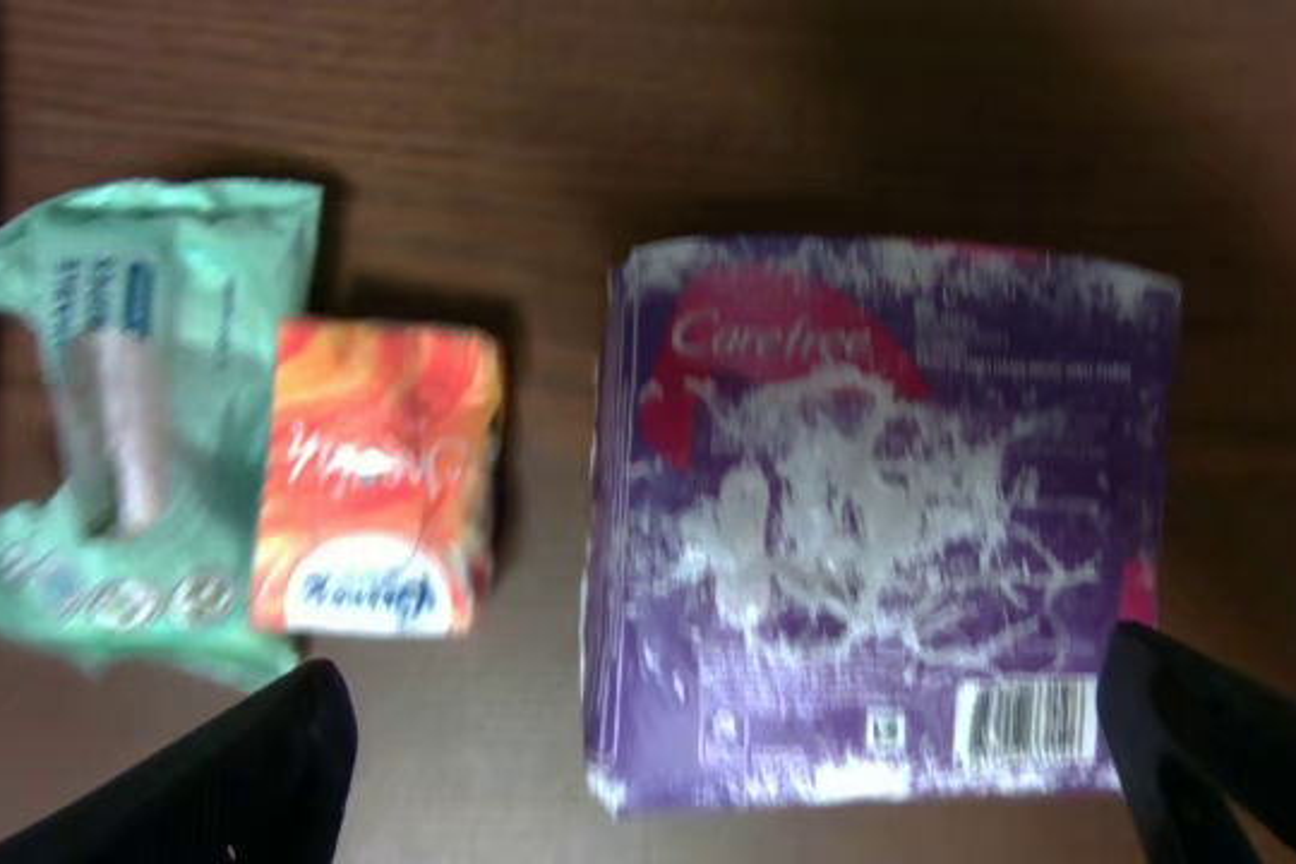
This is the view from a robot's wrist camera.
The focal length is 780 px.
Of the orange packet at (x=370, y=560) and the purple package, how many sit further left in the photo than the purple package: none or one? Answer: one
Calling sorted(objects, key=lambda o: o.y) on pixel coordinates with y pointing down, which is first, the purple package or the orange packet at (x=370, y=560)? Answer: the purple package
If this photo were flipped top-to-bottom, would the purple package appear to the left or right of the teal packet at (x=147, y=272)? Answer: right
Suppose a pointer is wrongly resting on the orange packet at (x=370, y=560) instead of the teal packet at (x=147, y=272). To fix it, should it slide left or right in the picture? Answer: left
